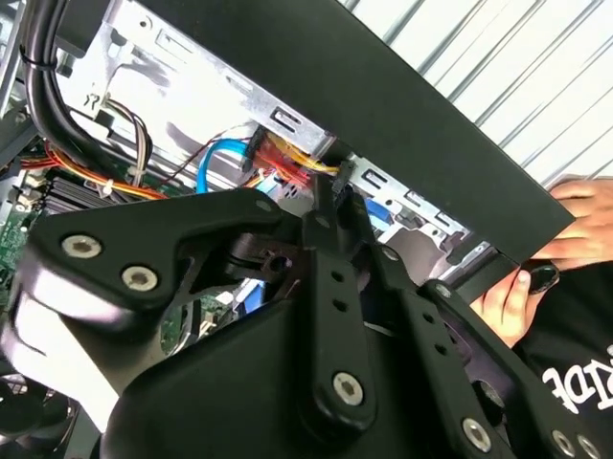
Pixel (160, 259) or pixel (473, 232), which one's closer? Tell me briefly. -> In the comparison between pixel (473, 232) and pixel (160, 259), the closer to the camera is pixel (160, 259).
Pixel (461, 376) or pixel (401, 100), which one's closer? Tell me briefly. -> In the comparison between pixel (401, 100) and pixel (461, 376), the closer to the camera is pixel (461, 376).
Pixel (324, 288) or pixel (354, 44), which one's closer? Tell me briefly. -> In the comparison between pixel (354, 44) and pixel (324, 288), the closer to the camera is pixel (324, 288).
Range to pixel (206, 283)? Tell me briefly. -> Relative to the camera, pixel (206, 283) sits at a depth of 11.1 cm.
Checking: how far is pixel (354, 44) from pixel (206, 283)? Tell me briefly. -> The vector from pixel (354, 44) to pixel (206, 283) has a length of 9.1 cm.
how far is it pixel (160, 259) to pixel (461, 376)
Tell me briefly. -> Pixel (160, 259) and pixel (461, 376) sit about 6.7 cm from each other.
